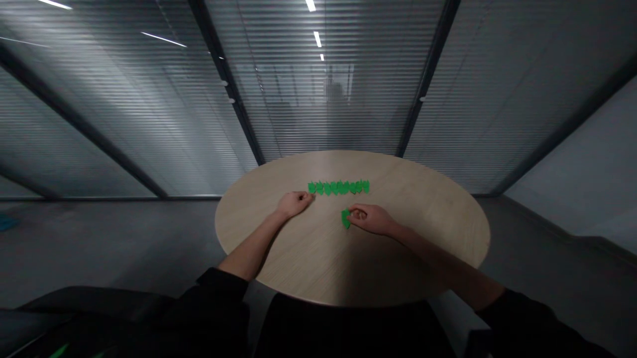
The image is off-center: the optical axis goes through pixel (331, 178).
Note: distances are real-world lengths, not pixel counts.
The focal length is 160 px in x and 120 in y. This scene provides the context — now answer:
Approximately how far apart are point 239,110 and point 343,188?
97.2cm

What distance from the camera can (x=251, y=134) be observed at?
3.633ft

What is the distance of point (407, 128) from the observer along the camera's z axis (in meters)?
1.09

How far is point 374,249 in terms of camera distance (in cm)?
32.9

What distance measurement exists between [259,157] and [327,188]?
90.6cm

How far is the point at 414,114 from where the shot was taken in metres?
1.01

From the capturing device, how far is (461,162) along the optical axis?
1.32m

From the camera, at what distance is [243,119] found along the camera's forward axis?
1.01 meters

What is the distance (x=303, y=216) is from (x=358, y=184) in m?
0.25

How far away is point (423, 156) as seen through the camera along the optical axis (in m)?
1.22

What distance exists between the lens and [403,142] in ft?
3.80

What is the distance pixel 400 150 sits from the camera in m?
1.23

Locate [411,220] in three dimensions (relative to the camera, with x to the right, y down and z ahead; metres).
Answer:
(0.219, 0.153, 0.427)

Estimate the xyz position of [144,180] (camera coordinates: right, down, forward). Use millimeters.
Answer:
(-2328, 26, 1930)

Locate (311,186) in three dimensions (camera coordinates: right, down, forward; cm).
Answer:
(-6.9, 3.4, 55.3)
